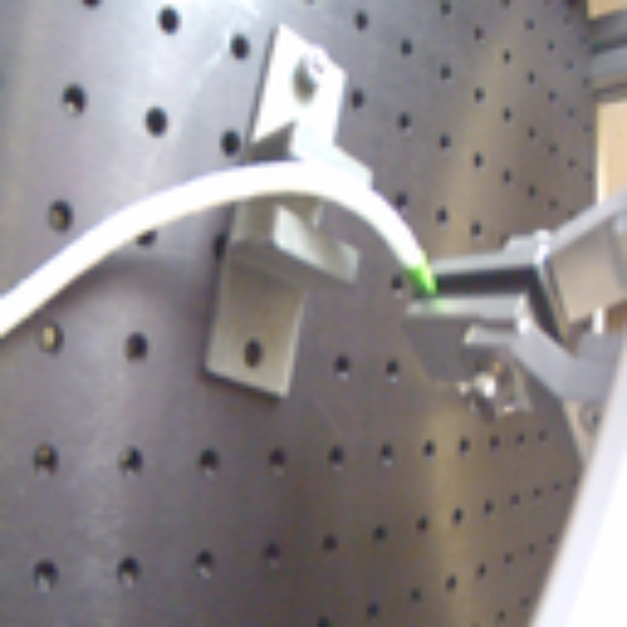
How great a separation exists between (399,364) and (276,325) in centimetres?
6.1

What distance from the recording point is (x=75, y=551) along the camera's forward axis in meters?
0.130

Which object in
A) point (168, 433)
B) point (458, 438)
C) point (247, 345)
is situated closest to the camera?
point (168, 433)

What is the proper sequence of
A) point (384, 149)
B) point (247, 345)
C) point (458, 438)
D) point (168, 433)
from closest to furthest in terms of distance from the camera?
point (168, 433) < point (247, 345) < point (384, 149) < point (458, 438)

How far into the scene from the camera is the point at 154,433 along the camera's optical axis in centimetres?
14.4

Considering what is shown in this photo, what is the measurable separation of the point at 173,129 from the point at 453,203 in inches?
5.02

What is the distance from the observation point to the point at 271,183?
0.124 m

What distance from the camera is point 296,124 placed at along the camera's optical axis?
13.7 cm

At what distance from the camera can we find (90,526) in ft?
0.434

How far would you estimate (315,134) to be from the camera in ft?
0.459

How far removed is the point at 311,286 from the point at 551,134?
196 millimetres

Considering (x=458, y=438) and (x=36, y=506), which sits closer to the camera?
(x=36, y=506)

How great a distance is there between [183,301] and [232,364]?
0.021m

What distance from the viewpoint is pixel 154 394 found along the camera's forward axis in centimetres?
14.4

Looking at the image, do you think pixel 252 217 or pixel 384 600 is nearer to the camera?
pixel 252 217

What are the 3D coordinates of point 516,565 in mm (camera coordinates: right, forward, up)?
(112, 264, -106)

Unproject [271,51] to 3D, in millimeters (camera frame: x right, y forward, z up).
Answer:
(-15, 162, 66)

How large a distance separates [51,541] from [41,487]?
0.012m

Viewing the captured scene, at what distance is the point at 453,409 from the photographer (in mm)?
224

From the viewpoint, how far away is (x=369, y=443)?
19.4cm

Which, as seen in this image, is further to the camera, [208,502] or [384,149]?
[384,149]

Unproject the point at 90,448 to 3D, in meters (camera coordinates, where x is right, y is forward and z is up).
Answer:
(-0.063, 0.133, -0.027)
